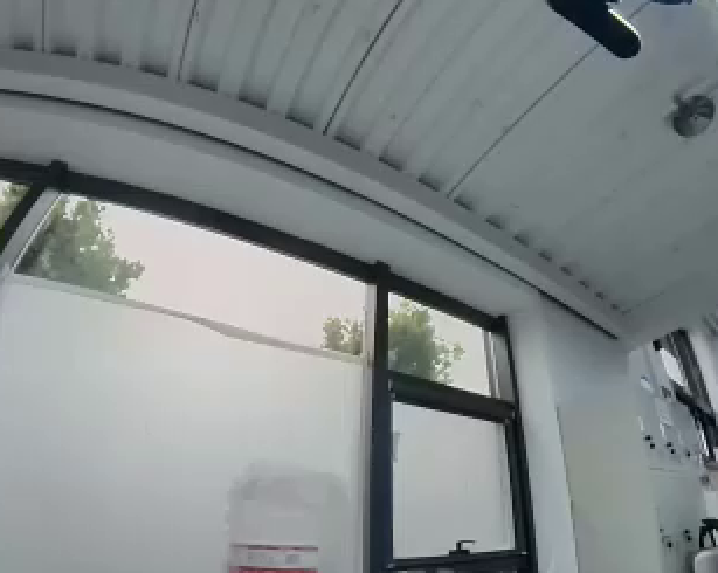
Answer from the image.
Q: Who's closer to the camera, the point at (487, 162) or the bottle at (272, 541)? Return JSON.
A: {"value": "bottle at (272, 541)"}
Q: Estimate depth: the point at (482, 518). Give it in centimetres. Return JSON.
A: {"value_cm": 132}
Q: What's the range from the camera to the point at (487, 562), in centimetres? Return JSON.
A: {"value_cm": 118}
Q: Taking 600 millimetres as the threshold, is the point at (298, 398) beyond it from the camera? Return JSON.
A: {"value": true}
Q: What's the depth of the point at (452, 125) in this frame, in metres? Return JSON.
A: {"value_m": 1.61}
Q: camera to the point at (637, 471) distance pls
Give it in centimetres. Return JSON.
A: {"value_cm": 104}
